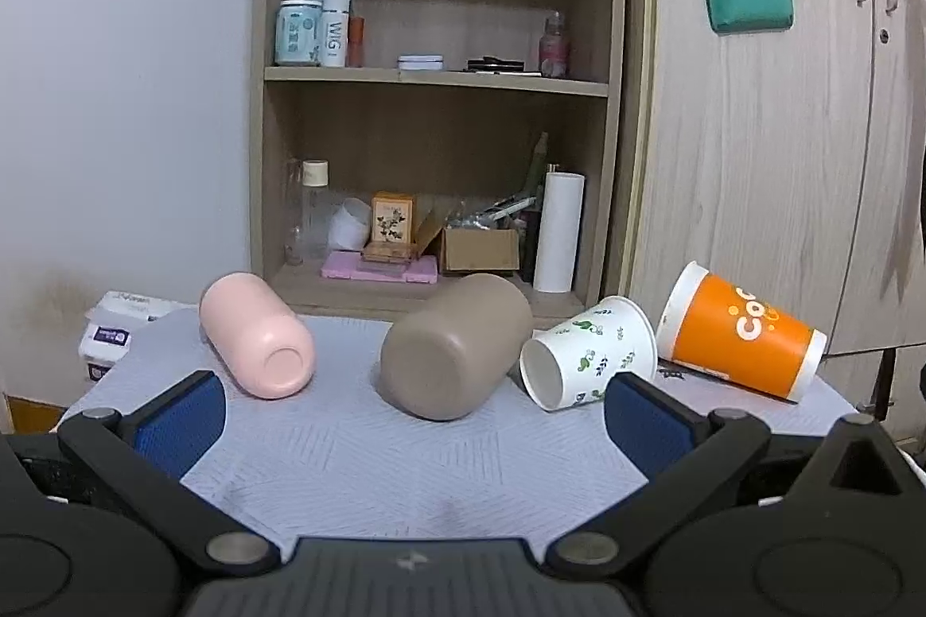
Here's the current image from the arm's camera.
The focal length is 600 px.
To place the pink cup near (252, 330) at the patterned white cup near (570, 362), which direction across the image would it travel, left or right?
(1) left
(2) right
(2)
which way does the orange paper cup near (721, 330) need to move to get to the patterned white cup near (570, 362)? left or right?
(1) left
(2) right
(1)
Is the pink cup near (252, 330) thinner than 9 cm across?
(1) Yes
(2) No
(1)
